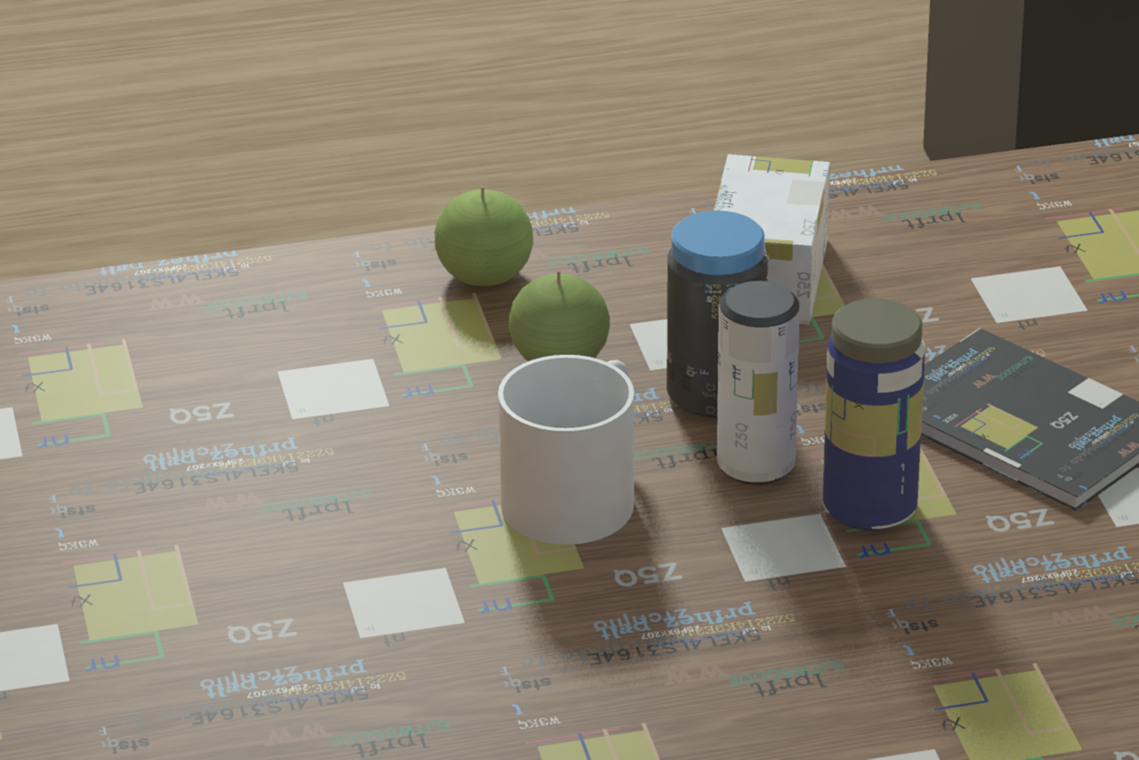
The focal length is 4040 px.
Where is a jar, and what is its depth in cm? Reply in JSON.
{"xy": [697, 294], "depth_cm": 272.9}
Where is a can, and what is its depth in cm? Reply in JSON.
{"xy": [757, 382], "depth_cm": 267.1}
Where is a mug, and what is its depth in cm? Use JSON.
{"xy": [567, 448], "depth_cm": 262.5}
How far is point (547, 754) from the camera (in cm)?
248.7
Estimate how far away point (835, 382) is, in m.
2.623
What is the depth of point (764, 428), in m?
2.692
